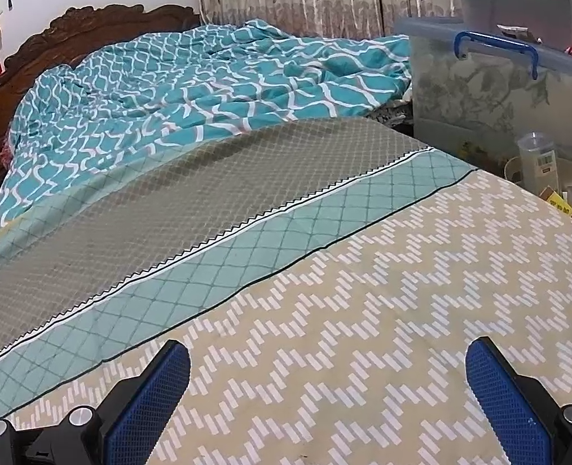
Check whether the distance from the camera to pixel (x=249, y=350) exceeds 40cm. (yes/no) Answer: no
